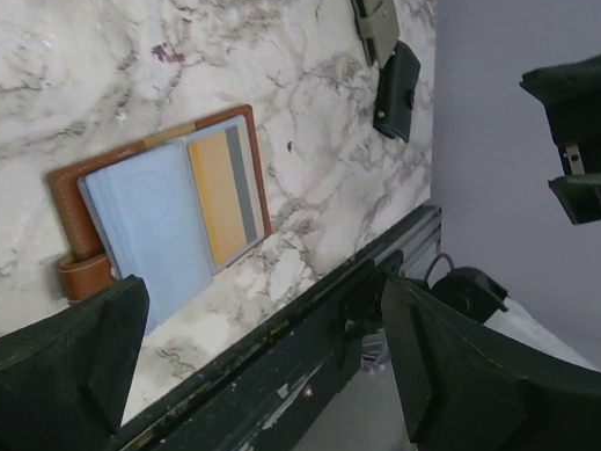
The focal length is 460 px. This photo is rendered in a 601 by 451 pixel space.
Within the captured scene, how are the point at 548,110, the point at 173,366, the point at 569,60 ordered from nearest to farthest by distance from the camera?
1. the point at 173,366
2. the point at 548,110
3. the point at 569,60

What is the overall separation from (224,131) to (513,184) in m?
0.612

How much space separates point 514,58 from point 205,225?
0.626 metres

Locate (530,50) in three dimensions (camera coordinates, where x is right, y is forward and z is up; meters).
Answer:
(0.347, 0.695, 0.264)

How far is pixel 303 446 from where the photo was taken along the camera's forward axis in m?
0.468

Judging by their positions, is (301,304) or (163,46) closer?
(163,46)

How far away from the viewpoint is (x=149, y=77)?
0.829ft

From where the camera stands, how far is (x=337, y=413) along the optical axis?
0.536 meters

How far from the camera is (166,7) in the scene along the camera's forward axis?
257 millimetres

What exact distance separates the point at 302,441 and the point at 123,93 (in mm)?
383

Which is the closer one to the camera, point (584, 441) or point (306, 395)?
point (584, 441)

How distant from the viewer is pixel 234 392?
359mm

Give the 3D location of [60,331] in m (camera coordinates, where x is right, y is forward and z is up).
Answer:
(-0.051, 0.095, -0.023)

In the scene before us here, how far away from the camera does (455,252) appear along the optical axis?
0.841 metres

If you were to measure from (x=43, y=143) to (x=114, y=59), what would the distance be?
0.195ft

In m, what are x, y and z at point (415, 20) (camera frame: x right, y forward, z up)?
(0.158, 0.633, 0.283)

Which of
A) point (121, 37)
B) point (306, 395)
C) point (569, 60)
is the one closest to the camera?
point (121, 37)

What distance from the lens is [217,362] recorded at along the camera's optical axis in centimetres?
33.8

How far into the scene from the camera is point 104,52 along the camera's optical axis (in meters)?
0.226

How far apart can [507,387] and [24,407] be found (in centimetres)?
8.1

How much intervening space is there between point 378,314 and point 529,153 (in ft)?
1.250

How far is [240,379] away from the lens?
36.4 centimetres

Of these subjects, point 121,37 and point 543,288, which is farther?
point 543,288
